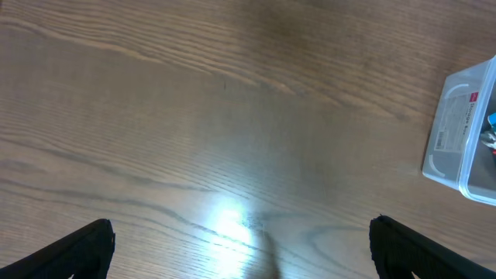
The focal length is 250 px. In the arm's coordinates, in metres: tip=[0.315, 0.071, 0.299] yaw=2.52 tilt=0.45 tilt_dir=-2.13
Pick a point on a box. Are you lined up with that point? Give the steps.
Box: at (460, 159)
Spot straight below the gripper: (254, 159)
Error right in the picture ~ 0.254 m
Error up in the picture ~ 0.011 m
Picture right, in the arm's axes = (cos(yaw), sin(yaw)) = (cos(2.52), sin(2.52)) = (-0.813, 0.582)
Picture up, in the arm's axes = (-sin(yaw), cos(yaw)) = (-0.582, -0.813)
Move = error right * picture right + error up * picture up = 0.254 * (-0.813, 0.582) + 0.011 * (-0.582, -0.813) = (-0.213, 0.139) m
New position = tip + move = (0.315, 0.071) + (-0.213, 0.139) = (0.102, 0.210) m
Distance to move = sqrt((-0.213)**2 + 0.139**2) = 0.254 m
Lined up (within 0.02 m)? 0.254 >= 0.02, so no
